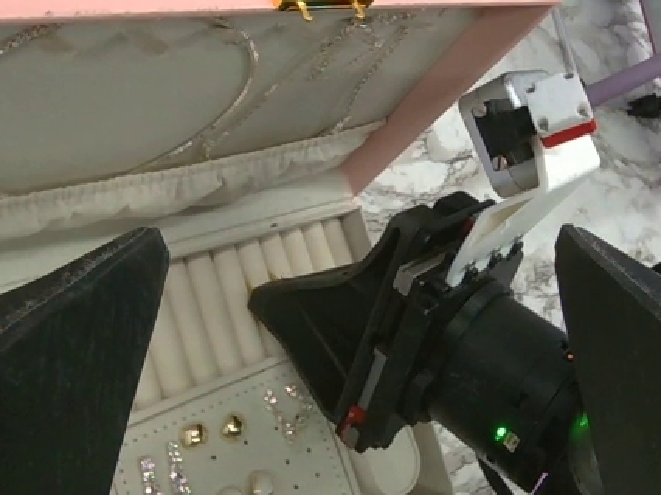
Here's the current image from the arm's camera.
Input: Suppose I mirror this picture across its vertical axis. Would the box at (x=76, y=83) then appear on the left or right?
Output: Right
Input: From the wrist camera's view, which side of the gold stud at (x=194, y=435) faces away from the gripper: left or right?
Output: Left
